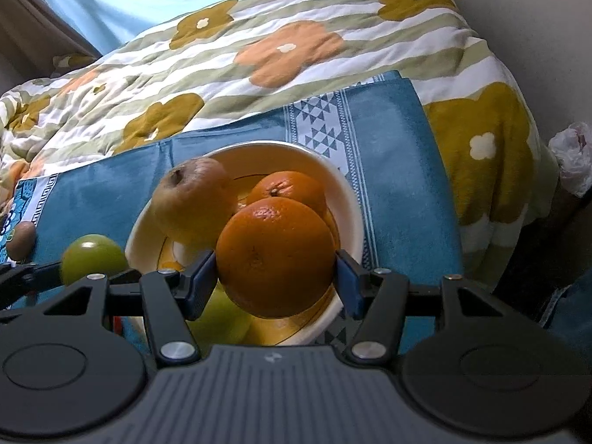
In a pixel editor, which arrow, left or right, would you hold to drag a marker placed on the green apple near <93, 257> over to the large orange near <275, 255>? Format: JSON -> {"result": "right"}
Moving at the same steady speed straight from the camera, which could the gripper reach first, the large orange near <275, 255> or the green apple near <93, 257>? Format: JSON -> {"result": "the large orange"}
Sweeping the green apple near <93, 257> closer to the large orange near <275, 255>: fingers go on which side of the green apple near <93, 257>, right or left, in the camera view? Format: JSON -> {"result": "left"}
